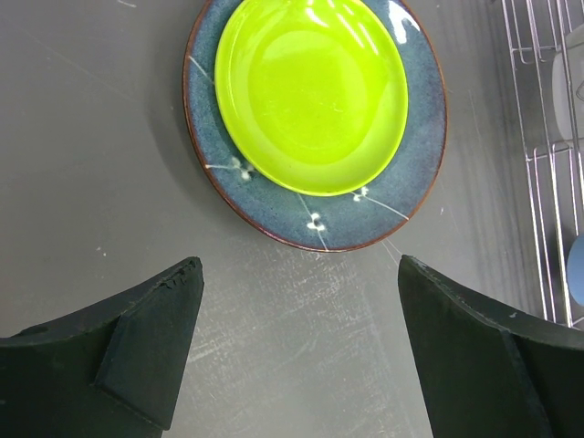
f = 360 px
Give an estimate of the distance between the surface at (365, 111) and the surface at (239, 125). Roughly 103 mm
Please report the distance between the lens and the teal plate at (406, 174). Roughly 290 mm
Could you check which is nearer to the camera, the surface at (239, 125) or the surface at (365, 111)? The surface at (239, 125)
The surface at (44, 334) and the surface at (268, 213): which is further from the camera? The surface at (268, 213)
